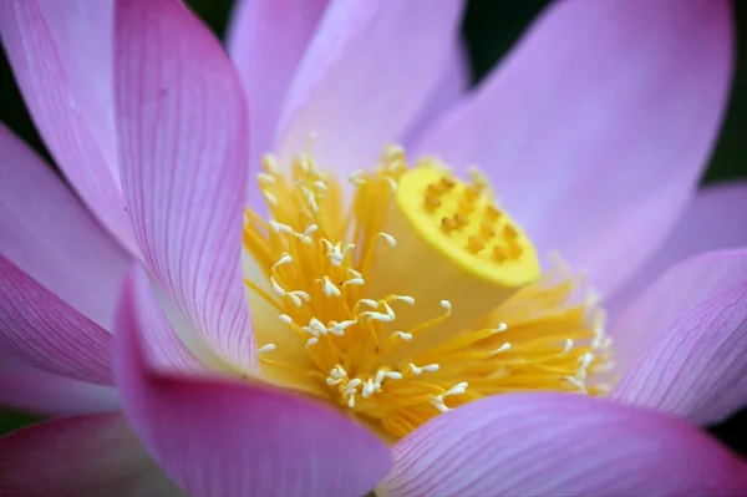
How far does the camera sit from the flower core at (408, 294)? It's 285 millimeters away.
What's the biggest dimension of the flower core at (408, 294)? Somewhere around 75 millimeters.
